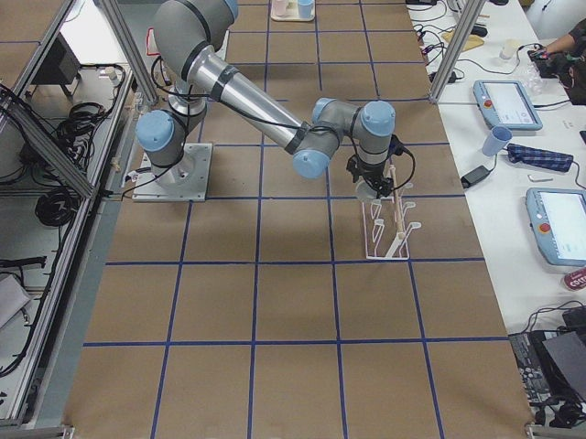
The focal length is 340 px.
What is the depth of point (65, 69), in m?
2.212
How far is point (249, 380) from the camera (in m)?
0.900
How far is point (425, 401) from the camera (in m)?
0.869
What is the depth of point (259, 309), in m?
0.988
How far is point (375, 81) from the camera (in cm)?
146.8
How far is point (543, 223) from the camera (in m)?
1.156
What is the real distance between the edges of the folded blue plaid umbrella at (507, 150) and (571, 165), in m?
0.238
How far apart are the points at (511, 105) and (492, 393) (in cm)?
119.4
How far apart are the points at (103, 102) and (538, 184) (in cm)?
256.5
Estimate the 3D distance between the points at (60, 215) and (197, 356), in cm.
147.3
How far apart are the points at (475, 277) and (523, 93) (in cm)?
98.5
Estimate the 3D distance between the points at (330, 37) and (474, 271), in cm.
124.8
